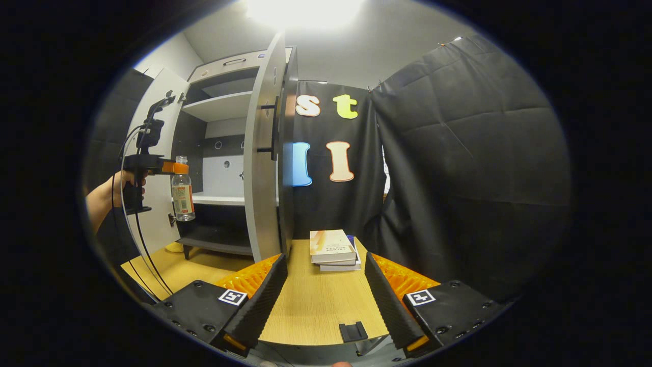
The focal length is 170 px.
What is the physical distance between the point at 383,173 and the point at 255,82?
3.229ft

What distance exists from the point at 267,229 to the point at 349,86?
4.480ft

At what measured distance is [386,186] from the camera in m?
1.06

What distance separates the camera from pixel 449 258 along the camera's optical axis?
1.753 feet

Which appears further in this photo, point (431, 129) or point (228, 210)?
point (228, 210)

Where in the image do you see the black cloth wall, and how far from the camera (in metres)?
(459, 168), 0.511 metres

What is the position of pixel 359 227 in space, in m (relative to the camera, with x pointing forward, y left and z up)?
(1.038, -0.222, -0.303)

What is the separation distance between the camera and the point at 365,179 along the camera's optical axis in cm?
104.6

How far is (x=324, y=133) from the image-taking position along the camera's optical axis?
3.293 ft

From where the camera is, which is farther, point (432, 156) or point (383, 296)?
point (432, 156)

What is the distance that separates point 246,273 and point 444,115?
0.88m

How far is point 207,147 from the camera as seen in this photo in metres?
0.64

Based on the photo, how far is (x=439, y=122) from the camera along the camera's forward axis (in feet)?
1.88

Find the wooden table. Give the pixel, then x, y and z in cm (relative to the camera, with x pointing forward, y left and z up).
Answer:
(315,306), at (38.5, 3.6, -42.9)

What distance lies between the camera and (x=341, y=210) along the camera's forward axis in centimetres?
102.3

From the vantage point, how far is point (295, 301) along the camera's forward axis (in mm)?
399

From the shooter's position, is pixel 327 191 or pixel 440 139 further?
pixel 327 191

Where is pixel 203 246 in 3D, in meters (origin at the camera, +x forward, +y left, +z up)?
(0.476, 0.503, -0.272)

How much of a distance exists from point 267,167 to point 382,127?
95.1 centimetres
